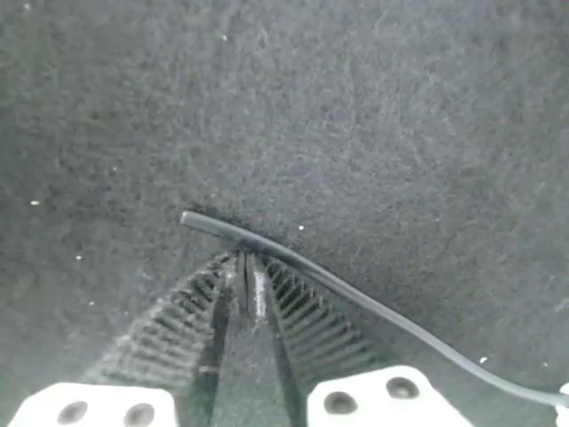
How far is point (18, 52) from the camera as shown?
0.099 meters

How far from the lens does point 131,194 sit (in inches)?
4.35

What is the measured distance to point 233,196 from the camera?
0.112m

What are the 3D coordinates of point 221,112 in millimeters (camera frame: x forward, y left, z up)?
(105, 15, 25)

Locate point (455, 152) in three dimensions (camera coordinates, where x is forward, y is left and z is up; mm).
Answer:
(111, -48, 15)

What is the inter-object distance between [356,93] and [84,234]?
84 millimetres

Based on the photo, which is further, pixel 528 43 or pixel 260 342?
pixel 260 342

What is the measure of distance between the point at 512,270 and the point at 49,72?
14.0cm

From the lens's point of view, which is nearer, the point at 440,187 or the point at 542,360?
the point at 440,187

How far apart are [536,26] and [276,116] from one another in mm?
69

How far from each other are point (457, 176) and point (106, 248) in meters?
0.101

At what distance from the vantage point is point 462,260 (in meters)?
0.121

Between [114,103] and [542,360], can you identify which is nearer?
[114,103]

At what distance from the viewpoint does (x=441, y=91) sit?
0.105 meters

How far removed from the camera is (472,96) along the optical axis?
10.6 centimetres

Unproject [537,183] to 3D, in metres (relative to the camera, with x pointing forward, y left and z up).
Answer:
(0.115, -0.073, 0.007)

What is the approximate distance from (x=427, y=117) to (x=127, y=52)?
0.256 feet

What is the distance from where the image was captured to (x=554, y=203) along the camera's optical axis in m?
0.117

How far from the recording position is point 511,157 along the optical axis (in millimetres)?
112

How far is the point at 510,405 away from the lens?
0.139 metres

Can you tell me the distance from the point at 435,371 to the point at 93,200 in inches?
4.66
